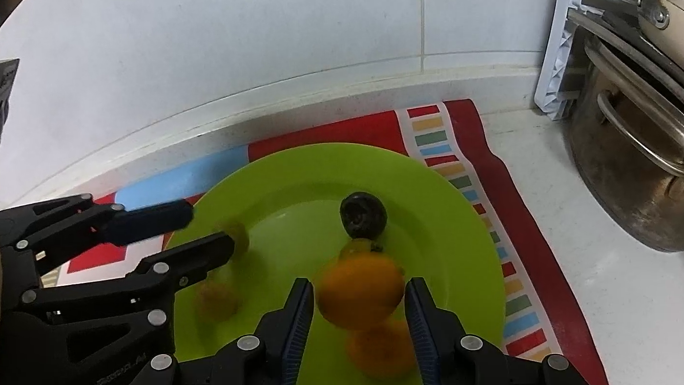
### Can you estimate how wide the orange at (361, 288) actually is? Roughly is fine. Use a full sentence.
For the orange at (361, 288), the width is 4 cm.

